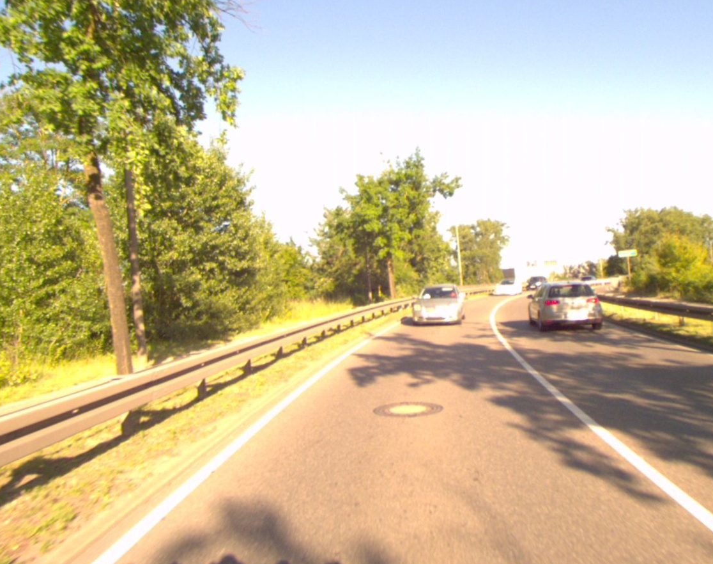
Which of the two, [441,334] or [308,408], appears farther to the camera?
[441,334]

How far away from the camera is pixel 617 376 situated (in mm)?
9581

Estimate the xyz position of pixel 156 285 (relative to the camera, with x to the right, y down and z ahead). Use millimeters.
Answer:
(-6909, 145, 21091)

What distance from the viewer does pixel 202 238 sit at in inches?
768

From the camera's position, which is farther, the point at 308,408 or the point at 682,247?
the point at 682,247

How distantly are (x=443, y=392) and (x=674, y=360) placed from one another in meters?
5.31

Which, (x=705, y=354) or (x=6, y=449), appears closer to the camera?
(x=6, y=449)

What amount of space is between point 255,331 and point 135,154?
17.1m

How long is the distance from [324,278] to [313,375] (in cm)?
3648

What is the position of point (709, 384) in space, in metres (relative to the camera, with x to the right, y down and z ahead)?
(5.46, 1.58, 8.52)

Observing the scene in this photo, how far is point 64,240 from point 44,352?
3614mm

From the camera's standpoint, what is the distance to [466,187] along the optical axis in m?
29.9

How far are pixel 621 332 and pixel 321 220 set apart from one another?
4023 cm

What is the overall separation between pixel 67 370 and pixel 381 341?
7.97 metres

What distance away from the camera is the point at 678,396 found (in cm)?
776

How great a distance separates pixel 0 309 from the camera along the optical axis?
16674mm

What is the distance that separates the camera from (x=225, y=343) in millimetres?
19480

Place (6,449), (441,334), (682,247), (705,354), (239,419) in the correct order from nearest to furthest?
(6,449) → (239,419) → (705,354) → (441,334) → (682,247)

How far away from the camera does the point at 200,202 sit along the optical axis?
64.9 feet

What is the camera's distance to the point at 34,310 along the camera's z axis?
16.1 meters

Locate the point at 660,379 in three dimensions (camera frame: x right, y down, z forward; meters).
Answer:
(4.99, 1.59, 9.07)

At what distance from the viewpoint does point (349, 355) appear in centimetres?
1355

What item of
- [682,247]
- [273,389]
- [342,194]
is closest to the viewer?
[273,389]
